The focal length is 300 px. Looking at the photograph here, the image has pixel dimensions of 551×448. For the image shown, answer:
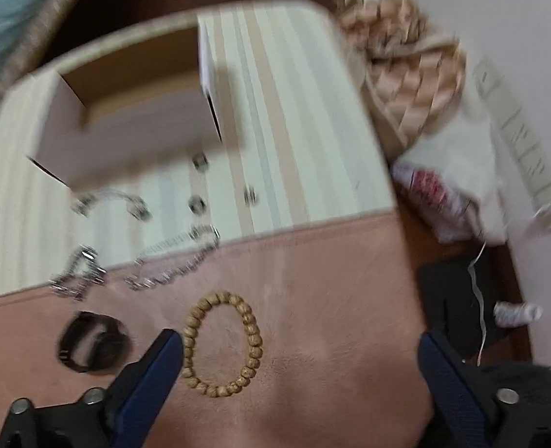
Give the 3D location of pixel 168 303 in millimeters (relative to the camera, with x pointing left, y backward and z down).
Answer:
(90, -234, 64)

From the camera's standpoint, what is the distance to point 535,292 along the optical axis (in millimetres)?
516

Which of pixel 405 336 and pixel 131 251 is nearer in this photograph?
pixel 405 336

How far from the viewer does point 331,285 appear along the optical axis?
9.28 inches

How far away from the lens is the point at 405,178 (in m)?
0.642

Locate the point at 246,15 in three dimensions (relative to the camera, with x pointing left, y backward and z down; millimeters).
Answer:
(48, -353, -299)

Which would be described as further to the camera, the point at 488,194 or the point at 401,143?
the point at 401,143

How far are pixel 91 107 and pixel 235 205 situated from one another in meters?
0.242

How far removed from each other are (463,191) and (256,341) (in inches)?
20.54

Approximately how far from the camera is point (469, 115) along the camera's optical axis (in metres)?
0.606

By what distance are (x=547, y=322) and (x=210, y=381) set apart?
0.758 metres

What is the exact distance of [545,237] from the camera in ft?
1.553

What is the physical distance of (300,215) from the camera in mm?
255

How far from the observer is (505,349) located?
57.1cm

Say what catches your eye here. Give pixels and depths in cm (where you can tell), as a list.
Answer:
- open white box [127, 113]: 20.9 cm
- white bag [453, 161]: 54.9 cm
- black band [92, 349]
- wooden bead bracelet [223, 345]

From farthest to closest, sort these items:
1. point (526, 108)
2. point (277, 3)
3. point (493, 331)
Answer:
point (493, 331) > point (526, 108) > point (277, 3)

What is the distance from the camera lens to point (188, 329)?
22.6 cm

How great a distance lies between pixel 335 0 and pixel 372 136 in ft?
2.677
